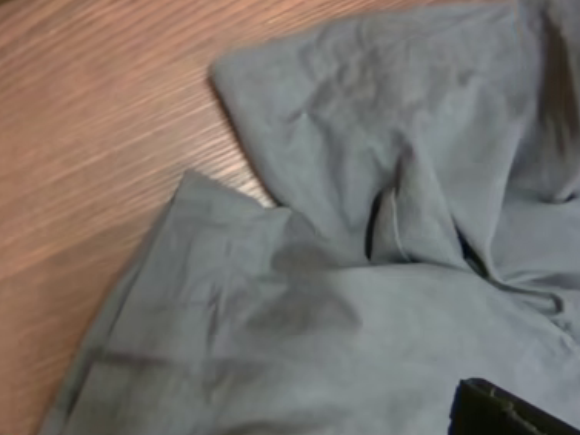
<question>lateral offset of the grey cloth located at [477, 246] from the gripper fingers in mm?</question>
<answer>Right 163 millimeters</answer>
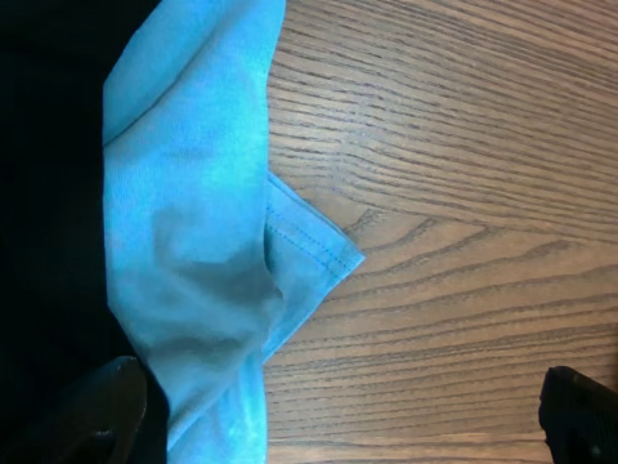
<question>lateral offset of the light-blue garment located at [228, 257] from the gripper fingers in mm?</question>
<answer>Left 45 millimeters</answer>
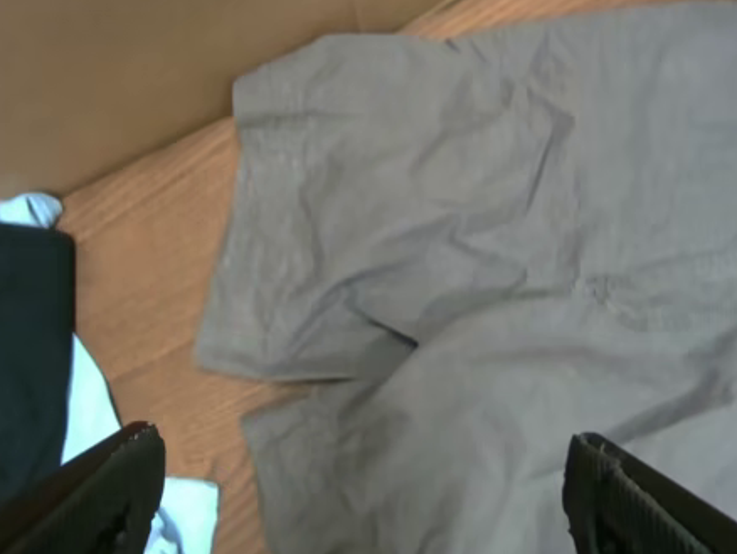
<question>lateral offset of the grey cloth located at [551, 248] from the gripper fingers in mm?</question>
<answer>Right 143 millimeters</answer>
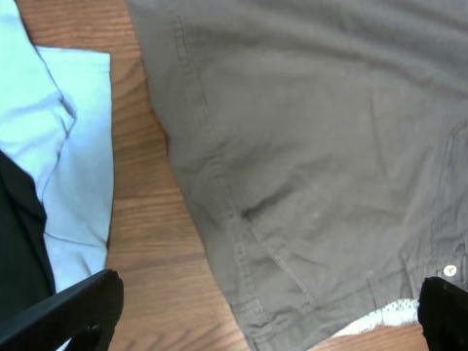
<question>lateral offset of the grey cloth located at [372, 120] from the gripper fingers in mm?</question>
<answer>Right 100 millimeters</answer>
